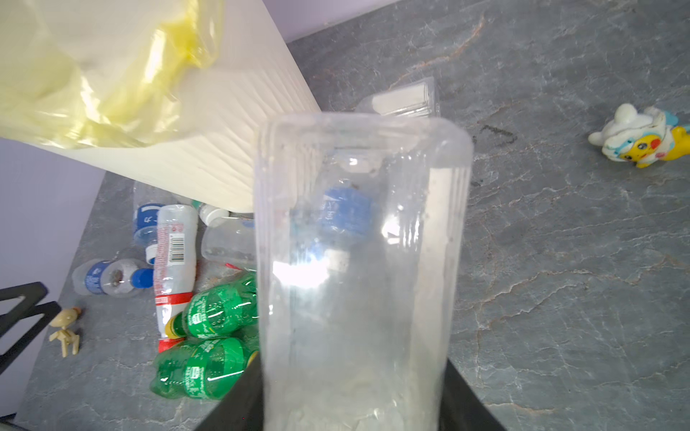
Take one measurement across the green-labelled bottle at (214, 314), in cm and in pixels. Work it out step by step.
Real size ~ 5.9 cm
Endpoints: (205, 291), (223, 336)
Size in pixels = sqrt((223 - 205)**2 + (336 - 291)**2) = 48 px
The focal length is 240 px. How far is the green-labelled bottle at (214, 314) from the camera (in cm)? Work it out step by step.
Depth = focal length * real size / size in pixels = 240 * 5.9 / 48 = 29.5 cm
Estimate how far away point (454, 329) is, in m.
0.256
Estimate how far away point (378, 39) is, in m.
0.424
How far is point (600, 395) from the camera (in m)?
0.206
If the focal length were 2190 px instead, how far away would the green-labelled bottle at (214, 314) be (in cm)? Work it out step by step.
Depth = focal length * real size / size in pixels = 2190 * 5.9 / 48 = 269.2 cm
